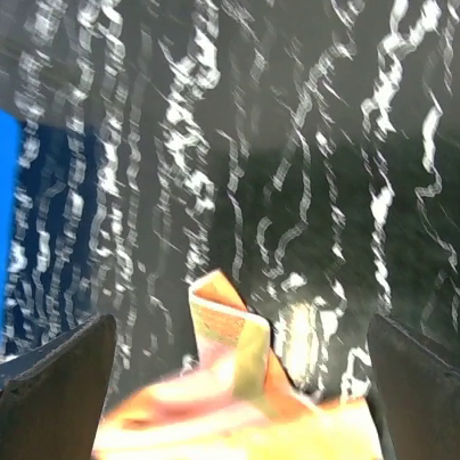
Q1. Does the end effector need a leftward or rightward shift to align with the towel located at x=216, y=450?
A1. That's left.

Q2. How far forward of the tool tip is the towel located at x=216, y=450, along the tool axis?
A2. 0.032 m forward.

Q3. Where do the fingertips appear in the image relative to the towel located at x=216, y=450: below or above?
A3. In the image, the fingertips are above the towel located at x=216, y=450.

